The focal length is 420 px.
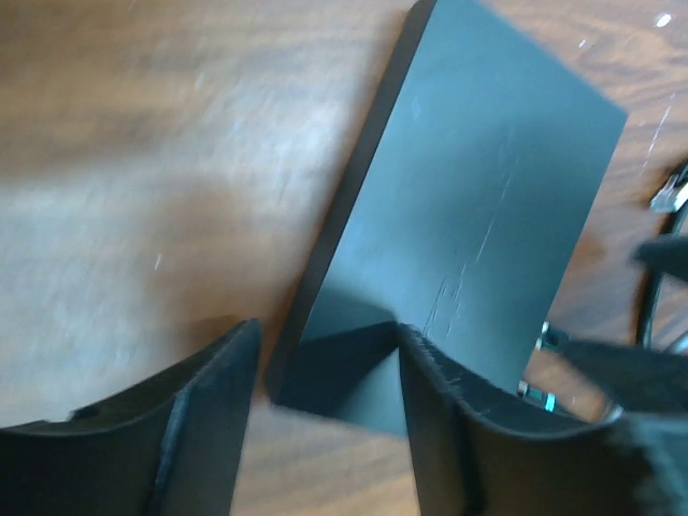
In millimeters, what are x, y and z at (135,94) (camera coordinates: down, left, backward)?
(-55, 71, -138)

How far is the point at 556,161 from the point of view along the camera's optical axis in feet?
0.549

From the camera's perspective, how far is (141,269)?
0.146 m

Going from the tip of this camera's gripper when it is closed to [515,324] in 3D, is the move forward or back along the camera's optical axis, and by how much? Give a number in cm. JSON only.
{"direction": "forward", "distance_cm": 2.4}

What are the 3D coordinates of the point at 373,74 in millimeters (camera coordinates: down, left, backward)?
(-73, -9, -163)

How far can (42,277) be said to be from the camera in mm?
137

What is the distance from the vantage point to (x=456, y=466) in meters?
0.076

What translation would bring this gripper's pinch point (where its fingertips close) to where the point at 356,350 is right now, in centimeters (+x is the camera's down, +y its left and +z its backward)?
(0.8, -1.0, -0.2)

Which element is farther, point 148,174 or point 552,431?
point 148,174

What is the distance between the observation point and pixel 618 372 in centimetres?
15.5

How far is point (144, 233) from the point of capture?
14.5cm

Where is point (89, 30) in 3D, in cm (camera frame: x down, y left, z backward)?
(-7.3, 8.3, -13.1)

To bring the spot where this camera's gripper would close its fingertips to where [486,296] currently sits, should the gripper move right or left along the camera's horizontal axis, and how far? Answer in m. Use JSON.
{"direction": "right", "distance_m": 0.062}

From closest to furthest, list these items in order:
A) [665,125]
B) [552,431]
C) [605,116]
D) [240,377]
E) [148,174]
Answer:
1. [552,431]
2. [240,377]
3. [148,174]
4. [605,116]
5. [665,125]

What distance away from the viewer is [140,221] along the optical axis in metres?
0.144

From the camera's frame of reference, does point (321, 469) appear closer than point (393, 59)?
No

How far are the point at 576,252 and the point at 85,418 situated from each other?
0.214m

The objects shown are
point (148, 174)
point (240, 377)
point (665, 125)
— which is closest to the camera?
point (240, 377)

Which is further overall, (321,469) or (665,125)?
(665,125)

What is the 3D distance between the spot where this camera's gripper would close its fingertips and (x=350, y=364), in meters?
0.015

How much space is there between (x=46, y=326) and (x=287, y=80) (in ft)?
0.391

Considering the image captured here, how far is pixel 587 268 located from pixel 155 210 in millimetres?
203

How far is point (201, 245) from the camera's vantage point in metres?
0.151

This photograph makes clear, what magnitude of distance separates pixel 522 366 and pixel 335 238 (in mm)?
100

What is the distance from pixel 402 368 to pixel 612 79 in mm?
178

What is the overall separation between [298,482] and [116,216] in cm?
12.9

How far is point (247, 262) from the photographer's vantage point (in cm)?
15.8
